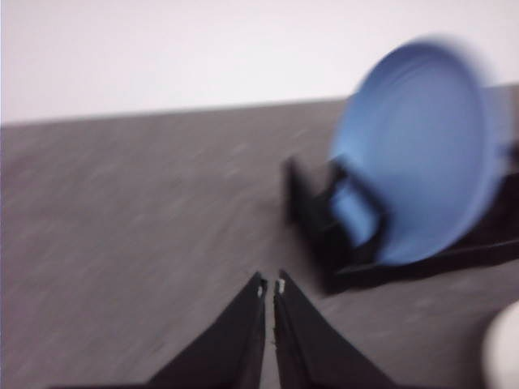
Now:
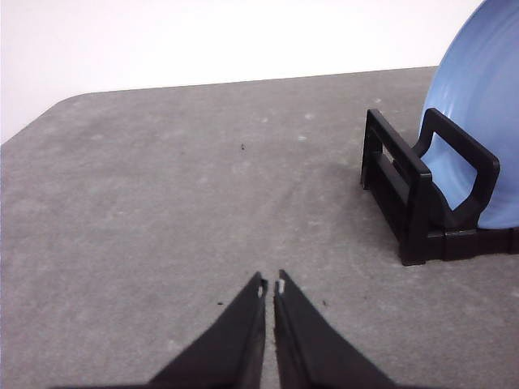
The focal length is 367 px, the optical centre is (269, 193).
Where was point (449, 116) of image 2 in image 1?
[355, 160]
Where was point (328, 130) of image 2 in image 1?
[256, 165]
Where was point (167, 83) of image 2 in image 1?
[93, 111]
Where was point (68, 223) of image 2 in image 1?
[1, 273]
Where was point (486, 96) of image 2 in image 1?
[381, 145]
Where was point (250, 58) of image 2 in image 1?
[179, 89]
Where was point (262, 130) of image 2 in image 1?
[194, 164]
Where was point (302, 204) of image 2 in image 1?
[234, 241]
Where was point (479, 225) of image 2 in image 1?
[378, 256]
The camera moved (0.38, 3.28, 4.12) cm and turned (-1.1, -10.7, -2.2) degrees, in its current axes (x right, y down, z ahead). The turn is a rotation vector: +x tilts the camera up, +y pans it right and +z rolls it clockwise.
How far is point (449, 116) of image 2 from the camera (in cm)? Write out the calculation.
In image 1: (355, 160)
Lens distortion: small
Without the rotation = (355, 160) rotated by (1.1, 10.7, 2.2) degrees = (433, 155)
Shift in y = 155 - 116 = 39 px
Pixels from centre = 155 - 193 = -38 px
Depth = (focal length × move down - pixels from centre × move ahead) / shift = (367 × 3.28 - (-38) × 4.12) / 39 = (1203.76 - (-156.56)) / 39 = 1360.32 / 39 = 34.9 cm
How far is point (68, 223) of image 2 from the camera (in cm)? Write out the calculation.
In image 1: (1, 273)
Lens distortion: small
Without the rotation = (1, 273) rotated by (1.1, 10.7, 2.2) degrees = (93, 250)
Shift in y = 250 - 223 = 27 px
Pixels from centre = 250 - 193 = 57 px
Depth = (focal length × move down - pixels from centre × move ahead) / shift = (367 × 3.28 - 57 × 4.12) / 27 = (1203.76 - 234.84) / 27 = 968.92 / 27 = 35.9 cm
